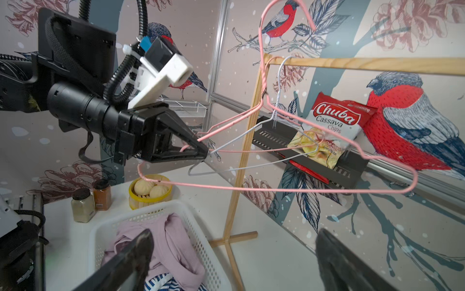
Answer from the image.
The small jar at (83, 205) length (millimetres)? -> Looks like 113 millimeters.
